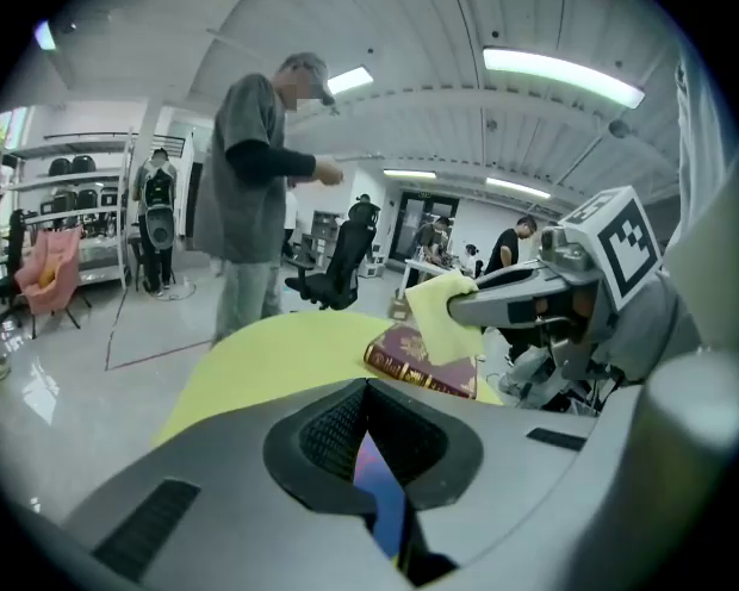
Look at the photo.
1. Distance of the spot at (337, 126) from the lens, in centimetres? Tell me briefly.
The camera sees the spot at (337, 126) at a depth of 256.4 cm.
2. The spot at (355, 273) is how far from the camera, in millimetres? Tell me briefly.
From the lens, the spot at (355, 273) is about 1529 mm away.
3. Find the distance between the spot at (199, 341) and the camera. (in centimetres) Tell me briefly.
Measured from the camera, the spot at (199, 341) is 116.1 cm away.
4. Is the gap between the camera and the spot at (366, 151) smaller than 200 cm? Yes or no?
No.
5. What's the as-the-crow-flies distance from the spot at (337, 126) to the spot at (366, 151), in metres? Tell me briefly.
A string stretched from the spot at (337, 126) to the spot at (366, 151) would measure 1.015 m.
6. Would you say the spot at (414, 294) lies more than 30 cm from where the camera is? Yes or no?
No.
